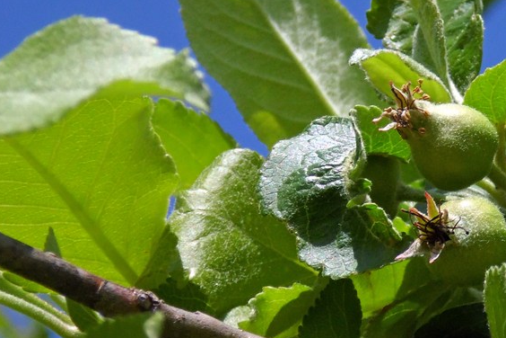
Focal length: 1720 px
Operator: Checking: how far is the cluster of young fruit seen at (477,141) from my camera right now?
Robot: Somewhere near 36 centimeters.
Operator: i need the depth for the small unripe fruit seen at (444,138)
Robot: The depth is 36 centimeters.
Operator: The pale green leaf seen at (60,80) or the surface at (65,179), which one's closer?
Robot: The pale green leaf seen at (60,80), it seems.
Operator: Tell me how far into the scene the surface at (356,145) sits, measured from the camera.
Robot: About 37 centimeters from the camera.
Operator: Distance, the cluster of young fruit seen at (477,141) to the pale green leaf seen at (60,80)?
Robot: Close to 10 centimeters.
